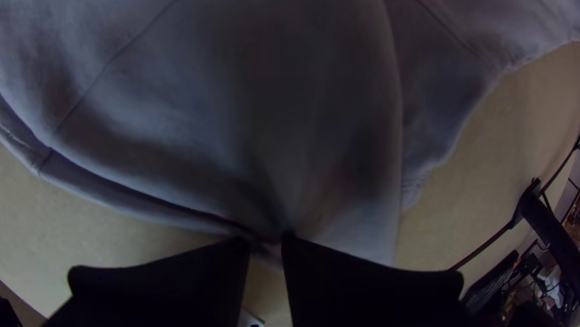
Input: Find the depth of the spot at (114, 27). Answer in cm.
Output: Approx. 5.5 centimetres.
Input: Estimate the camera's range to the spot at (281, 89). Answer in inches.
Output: Approx. 3.1 inches.
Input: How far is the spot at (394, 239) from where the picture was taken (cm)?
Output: Approx. 12.9 centimetres.
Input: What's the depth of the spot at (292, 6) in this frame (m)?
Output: Approx. 0.063 metres.
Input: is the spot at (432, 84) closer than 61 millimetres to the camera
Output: No.
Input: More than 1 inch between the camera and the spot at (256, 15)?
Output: Yes.
